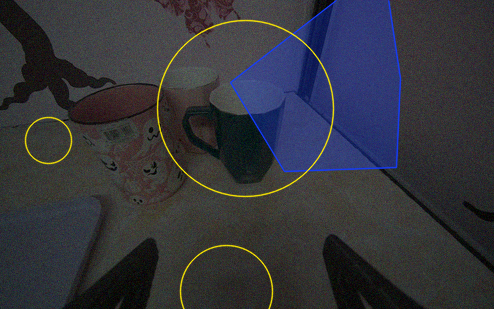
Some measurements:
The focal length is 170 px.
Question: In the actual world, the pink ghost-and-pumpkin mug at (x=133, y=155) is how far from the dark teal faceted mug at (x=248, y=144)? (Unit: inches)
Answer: ~4.7 inches

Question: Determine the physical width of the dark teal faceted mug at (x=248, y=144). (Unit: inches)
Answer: ~4.1 inches

